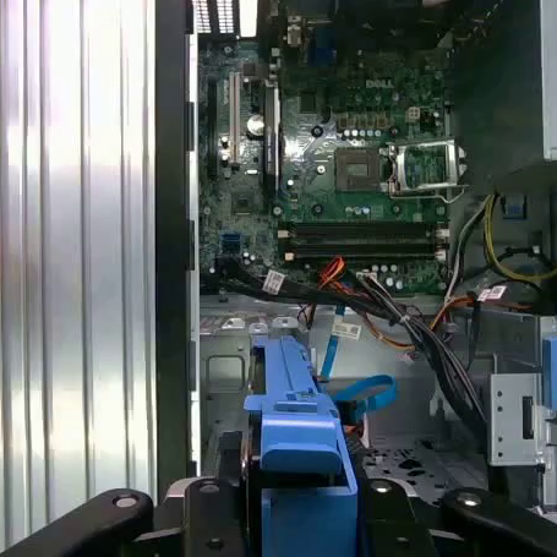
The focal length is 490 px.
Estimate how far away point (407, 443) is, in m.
0.47
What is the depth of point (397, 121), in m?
0.47
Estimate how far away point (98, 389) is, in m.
0.48
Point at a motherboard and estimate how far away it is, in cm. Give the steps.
Pixel: (327, 156)
Edges: (321, 268), (331, 56)
Apparent size = √((331 − 321)² + (268 − 56)²) = 212 px
Physical size ≈ 20.5 cm
Distance from the camera = focal length × physical size ÷ apparent size = 490 × 20.5 ÷ 212 = 47.4 cm
